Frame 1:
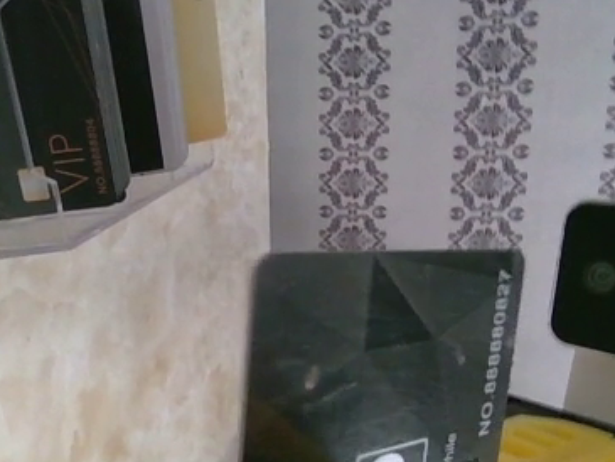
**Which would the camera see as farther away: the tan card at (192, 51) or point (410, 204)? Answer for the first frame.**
Point (410, 204).

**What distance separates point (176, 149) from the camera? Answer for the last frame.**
250 millimeters.

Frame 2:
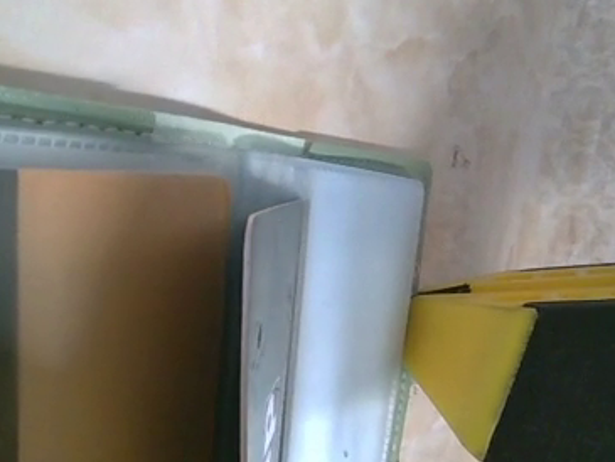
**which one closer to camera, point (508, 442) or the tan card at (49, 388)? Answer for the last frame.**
The tan card at (49, 388).

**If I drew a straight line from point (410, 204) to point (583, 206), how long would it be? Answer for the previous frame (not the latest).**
498 millimeters.

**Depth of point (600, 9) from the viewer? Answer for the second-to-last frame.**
631 millimeters.

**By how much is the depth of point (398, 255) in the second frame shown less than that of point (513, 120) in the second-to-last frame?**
503 millimeters.

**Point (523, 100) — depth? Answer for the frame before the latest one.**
655 millimeters.

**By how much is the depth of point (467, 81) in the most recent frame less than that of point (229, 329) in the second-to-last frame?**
334 millimeters.

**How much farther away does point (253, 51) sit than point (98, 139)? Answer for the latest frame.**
35 millimeters.

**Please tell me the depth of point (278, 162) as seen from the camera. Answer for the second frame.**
112 millimeters.

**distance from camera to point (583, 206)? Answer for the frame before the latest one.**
193 millimeters.

